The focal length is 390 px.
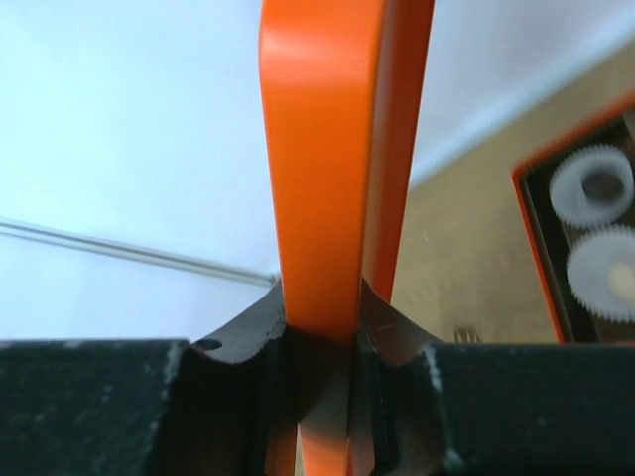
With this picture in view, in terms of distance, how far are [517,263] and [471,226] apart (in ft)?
0.27

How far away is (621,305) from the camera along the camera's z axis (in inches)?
12.28

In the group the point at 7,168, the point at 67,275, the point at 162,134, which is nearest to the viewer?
the point at 162,134

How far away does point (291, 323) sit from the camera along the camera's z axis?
8.8 centimetres

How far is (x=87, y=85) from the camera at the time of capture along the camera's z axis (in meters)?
0.52

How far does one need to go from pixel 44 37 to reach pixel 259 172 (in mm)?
337

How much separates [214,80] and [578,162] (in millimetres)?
428

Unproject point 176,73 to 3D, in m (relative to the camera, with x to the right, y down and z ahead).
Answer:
(-0.186, -0.213, 0.490)

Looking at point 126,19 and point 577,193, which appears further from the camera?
point 126,19

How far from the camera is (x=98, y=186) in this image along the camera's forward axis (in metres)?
0.72

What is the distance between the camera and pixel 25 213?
2.683 ft

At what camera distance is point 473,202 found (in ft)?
1.64

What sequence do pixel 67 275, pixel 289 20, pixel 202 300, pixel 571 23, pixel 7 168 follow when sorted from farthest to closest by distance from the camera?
pixel 202 300 > pixel 67 275 > pixel 7 168 > pixel 571 23 > pixel 289 20

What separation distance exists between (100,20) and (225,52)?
5.51 inches

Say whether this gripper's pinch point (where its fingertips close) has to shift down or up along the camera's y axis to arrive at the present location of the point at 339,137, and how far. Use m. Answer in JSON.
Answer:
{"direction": "up", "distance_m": 0.034}

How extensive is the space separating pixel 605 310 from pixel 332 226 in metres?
0.35

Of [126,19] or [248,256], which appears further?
[248,256]

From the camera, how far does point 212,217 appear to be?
2.715ft

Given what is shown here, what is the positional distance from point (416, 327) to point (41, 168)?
801 millimetres

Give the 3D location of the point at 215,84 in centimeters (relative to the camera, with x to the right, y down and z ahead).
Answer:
(-13.9, -20.5, 50.6)

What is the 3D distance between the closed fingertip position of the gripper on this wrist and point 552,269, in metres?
0.31

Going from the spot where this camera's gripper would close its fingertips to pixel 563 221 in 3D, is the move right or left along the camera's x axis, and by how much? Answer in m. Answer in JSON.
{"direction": "right", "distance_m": 0.235}

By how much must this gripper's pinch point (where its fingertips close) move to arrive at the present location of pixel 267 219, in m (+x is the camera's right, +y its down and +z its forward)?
(-0.117, -0.063, 0.688)

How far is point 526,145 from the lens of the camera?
0.45m

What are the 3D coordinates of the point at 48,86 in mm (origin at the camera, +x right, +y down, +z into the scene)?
(-376, -212, 526)

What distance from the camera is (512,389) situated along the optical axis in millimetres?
32

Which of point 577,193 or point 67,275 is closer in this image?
point 577,193
